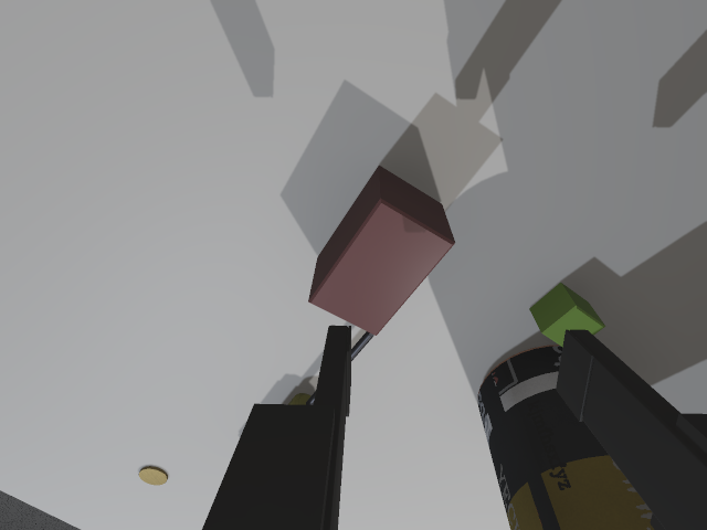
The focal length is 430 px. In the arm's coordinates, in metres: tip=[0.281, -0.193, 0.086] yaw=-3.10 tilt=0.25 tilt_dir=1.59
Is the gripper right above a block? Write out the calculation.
Block: pixel (380, 252)
Going straight down, the gripper lands at: (427, 239)
Error right in the image ≈ -0.022 m
Error up in the image ≈ 0.014 m, after correcting for the viewing angle (in raw pixels, the point is below the landing spot)
Image right, in the arm's axes = (cos(yaw), sin(yaw)) = (cos(-3.10), sin(-3.10)) = (-0.999, -0.042)
Image up, in the arm's axes = (-sin(yaw), cos(yaw)) = (0.042, -0.999)
Move = error right · image right + error up · image up = -0.022 · (-0.999, -0.042) + 0.014 · (0.042, -0.999) = (0.023, -0.013) m
Target = tip + move = (0.281, -0.193) + (0.023, -0.013) = (0.304, -0.206) m
Distance to move = √(0.023² + (-0.013)²) = 0.026 m
Lined up (within 0.02 m)? 0.026 ≥ 0.02, so no
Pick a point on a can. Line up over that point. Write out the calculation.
Can: pixel (551, 453)
Going straight down, the gripper lands at: (427, 239)
Error right in the image ≈ 0.050 m
Error up in the image ≈ -0.066 m
Image right, in the arm's axes = (cos(yaw), sin(yaw)) = (cos(-3.10), sin(-3.10)) = (-0.999, -0.042)
Image up, in the arm's axes = (-sin(yaw), cos(yaw)) = (0.042, -0.999)
Move = error right · image right + error up · image up = 0.050 · (-0.999, -0.042) + (-0.066) · (0.042, -0.999) = (-0.053, 0.064) m
Target = tip + move = (0.281, -0.193) + (-0.053, 0.064) = (0.228, -0.129) m
Distance to move = √((-0.053)² + 0.064²) = 0.083 m
Already lined up (within 0.02 m)? 0.083 ≥ 0.02, so no
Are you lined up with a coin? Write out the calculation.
Coin: pixel (152, 475)
Going straight down, the gripper lands at: (427, 239)
Error right in the image ≈ -0.173 m
Error up in the image ≈ -0.186 m
Image right, in the arm's axes = (cos(yaw), sin(yaw)) = (cos(-3.10), sin(-3.10)) = (-0.999, -0.042)
Image up, in the arm's axes = (-sin(yaw), cos(yaw)) = (0.042, -0.999)
Move = error right · image right + error up · image up = -0.173 · (-0.999, -0.042) + (-0.186) · (0.042, -0.999) = (0.165, 0.193) m
Target = tip + move = (0.281, -0.193) + (0.165, 0.193) = (0.446, 0.000) m
Distance to move = √(0.165² + 0.193²) = 0.254 m
Lined up (within 0.02 m)? 0.254 ≥ 0.02, so no
